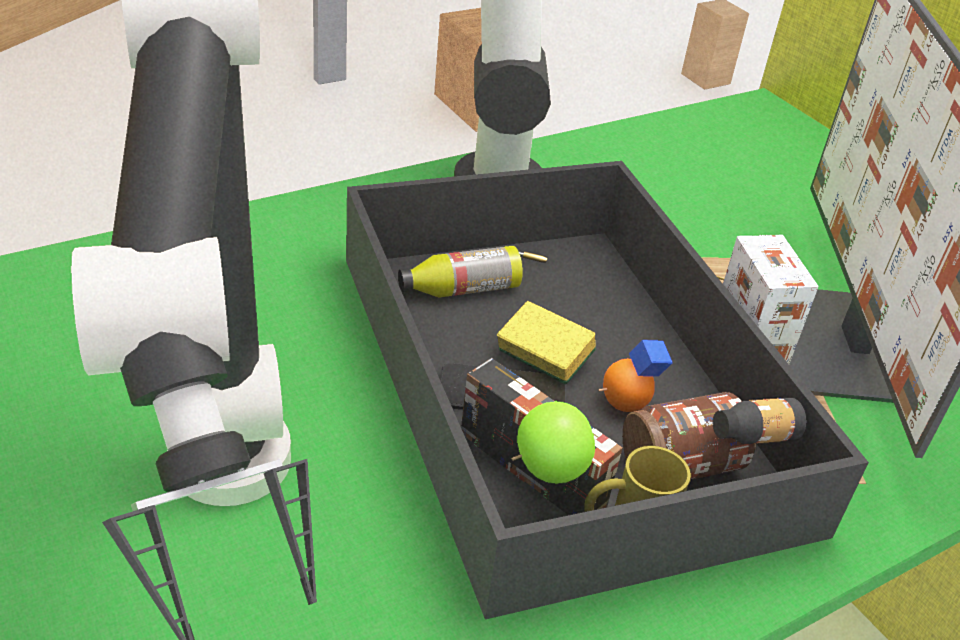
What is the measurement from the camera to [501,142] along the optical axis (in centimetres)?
150.9

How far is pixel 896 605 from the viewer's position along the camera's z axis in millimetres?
2046

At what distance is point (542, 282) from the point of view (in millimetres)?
1427

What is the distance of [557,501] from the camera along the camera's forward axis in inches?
43.63

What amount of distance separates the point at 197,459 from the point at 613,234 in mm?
884

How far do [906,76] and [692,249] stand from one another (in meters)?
0.33

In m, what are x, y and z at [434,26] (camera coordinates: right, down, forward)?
(-0.186, -1.201, 4.224)

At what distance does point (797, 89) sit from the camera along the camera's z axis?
1.92 meters

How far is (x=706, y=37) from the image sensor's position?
12.821 feet

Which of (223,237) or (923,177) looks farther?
(923,177)

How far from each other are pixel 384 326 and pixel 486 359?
137 millimetres

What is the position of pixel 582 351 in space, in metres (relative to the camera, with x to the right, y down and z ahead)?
(0.124, 0.038, 1.252)

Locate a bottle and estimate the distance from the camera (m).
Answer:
[464, 272], 1.350 m

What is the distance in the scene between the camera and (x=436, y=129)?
3557mm

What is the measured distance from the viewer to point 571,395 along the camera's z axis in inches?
49.35

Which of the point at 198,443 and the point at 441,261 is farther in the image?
the point at 441,261

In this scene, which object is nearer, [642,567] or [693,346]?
[642,567]

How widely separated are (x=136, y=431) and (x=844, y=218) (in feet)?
3.11
